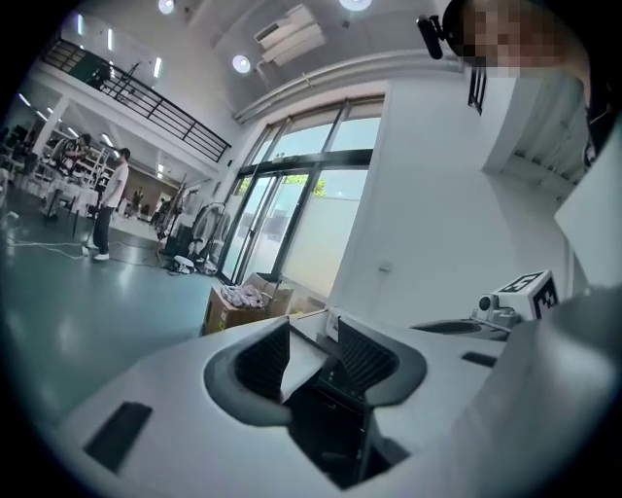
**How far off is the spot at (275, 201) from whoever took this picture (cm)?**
Around 244.3 cm.

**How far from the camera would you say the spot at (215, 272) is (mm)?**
Around 2618 mm.

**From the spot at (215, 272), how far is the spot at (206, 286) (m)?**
Best guess: 0.619 m.

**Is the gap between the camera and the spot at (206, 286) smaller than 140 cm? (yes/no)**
no

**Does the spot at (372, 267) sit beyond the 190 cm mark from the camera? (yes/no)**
no

